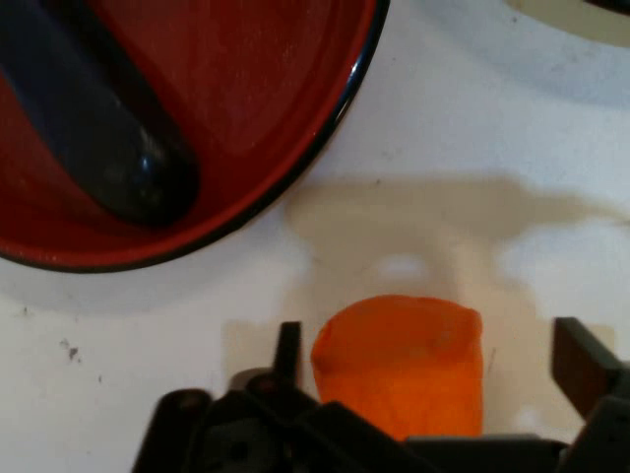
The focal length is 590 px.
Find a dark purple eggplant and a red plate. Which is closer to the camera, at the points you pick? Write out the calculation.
Dark purple eggplant: at (94, 128), depth ≈ 21.8 cm
Red plate: at (246, 98), depth ≈ 24.2 cm
Comparison: 21.8 < 24.2
Closer: dark purple eggplant
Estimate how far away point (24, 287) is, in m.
0.273
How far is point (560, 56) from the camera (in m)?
0.216
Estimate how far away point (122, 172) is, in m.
0.216
